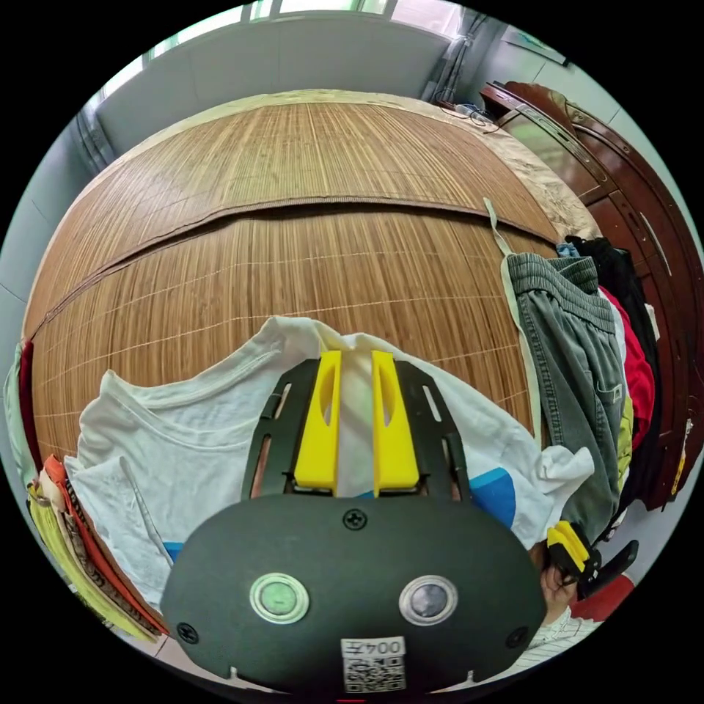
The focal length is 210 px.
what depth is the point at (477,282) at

I'd say 0.325 m.

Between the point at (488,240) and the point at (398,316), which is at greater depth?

The point at (488,240), it's more distant.

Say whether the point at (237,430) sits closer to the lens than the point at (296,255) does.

yes

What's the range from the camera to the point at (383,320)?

The depth is 0.285 m.

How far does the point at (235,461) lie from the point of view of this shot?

0.217 m or so.

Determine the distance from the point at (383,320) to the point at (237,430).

Close to 0.240 m.

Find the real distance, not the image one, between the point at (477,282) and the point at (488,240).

Approximately 0.146 m.

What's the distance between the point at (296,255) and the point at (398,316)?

approx 0.177 m

